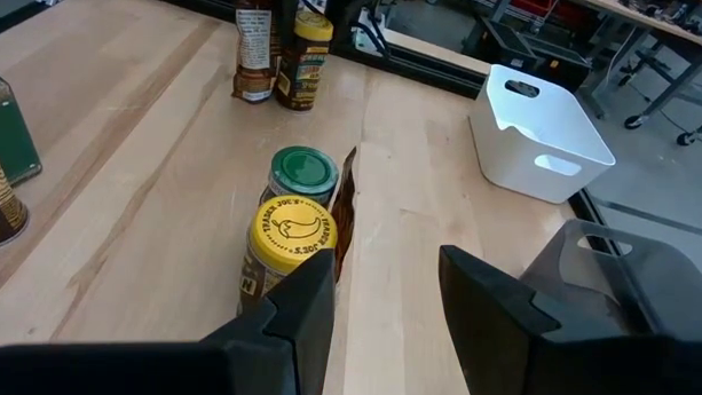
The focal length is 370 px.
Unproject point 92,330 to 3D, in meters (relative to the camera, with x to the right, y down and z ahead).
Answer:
(-0.167, 0.086, 0.234)

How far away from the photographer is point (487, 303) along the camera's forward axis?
0.072 metres

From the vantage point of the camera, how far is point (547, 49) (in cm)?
219.7

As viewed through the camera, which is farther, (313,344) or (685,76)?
(685,76)

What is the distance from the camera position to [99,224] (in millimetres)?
283

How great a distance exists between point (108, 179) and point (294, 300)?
1.032 feet

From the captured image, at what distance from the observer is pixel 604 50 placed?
3.787 meters

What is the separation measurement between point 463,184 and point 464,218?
0.058 m

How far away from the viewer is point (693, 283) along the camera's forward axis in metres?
0.334

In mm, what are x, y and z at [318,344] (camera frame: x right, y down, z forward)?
(-7, 32, 79)

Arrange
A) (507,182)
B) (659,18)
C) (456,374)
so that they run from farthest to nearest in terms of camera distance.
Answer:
(659,18) → (507,182) → (456,374)

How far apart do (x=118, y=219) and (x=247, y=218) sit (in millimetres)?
101

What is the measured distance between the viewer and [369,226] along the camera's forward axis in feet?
1.208

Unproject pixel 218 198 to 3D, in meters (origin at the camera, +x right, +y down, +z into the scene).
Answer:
(-0.121, 0.001, 0.334)

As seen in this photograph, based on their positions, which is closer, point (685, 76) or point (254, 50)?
point (254, 50)

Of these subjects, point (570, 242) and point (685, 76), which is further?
point (685, 76)

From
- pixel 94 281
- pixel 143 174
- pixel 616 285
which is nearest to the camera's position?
pixel 94 281

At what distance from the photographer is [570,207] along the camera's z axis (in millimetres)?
503

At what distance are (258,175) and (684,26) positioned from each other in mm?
3928

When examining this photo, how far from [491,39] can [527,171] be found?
1.957m

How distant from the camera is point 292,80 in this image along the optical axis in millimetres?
432

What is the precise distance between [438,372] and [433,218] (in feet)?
0.543

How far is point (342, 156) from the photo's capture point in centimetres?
43.0
